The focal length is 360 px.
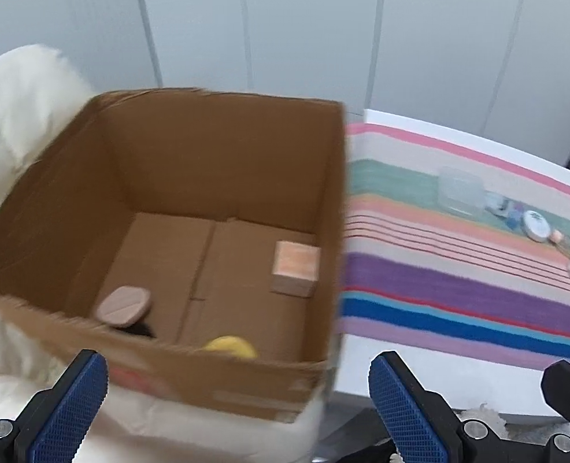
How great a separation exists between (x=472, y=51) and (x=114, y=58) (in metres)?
1.257

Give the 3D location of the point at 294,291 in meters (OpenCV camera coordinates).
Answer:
(0.012, 0.074, 0.441)

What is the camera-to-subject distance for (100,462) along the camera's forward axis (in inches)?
8.37

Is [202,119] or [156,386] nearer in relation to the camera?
[156,386]

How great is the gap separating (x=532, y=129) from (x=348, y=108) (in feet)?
2.487

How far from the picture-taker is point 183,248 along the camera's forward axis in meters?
0.487

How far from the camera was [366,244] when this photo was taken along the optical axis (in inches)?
18.06

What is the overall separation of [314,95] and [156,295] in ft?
3.663

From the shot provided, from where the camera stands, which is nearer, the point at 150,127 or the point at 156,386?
the point at 156,386

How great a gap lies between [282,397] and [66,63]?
0.550 m

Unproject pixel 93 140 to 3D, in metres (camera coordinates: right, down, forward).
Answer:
(-0.231, -0.117, 0.385)

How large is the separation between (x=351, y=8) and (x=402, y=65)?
265 mm

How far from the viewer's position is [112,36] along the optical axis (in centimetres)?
103.6

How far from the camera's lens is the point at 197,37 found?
122.6 centimetres

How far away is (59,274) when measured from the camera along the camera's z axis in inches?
14.00

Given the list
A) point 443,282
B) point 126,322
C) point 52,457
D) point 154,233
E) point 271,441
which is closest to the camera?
point 52,457

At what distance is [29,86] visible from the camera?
38.5 cm

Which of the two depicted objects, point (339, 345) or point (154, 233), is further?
point (154, 233)

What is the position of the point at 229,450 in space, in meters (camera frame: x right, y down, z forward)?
(-0.054, 0.238, 0.332)

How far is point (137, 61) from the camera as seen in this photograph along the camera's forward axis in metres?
1.230

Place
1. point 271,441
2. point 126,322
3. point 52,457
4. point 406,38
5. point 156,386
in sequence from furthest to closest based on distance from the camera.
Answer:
point 406,38, point 126,322, point 271,441, point 156,386, point 52,457

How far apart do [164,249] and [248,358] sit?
0.333m

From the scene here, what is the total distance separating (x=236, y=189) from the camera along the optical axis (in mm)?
465
